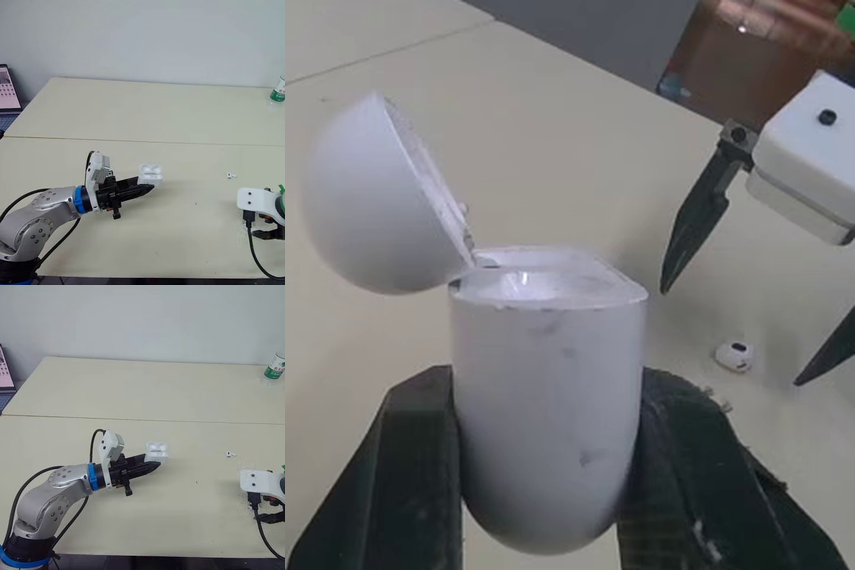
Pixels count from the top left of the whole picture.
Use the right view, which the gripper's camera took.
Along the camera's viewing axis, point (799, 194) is 0.263 metres out.
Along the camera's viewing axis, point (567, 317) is 0.071 metres out.
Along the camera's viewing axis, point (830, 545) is 0.068 metres out.
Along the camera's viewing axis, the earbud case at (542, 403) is 0.072 metres out.
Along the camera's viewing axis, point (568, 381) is 0.072 metres out.
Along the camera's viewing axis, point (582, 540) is 0.077 metres out.
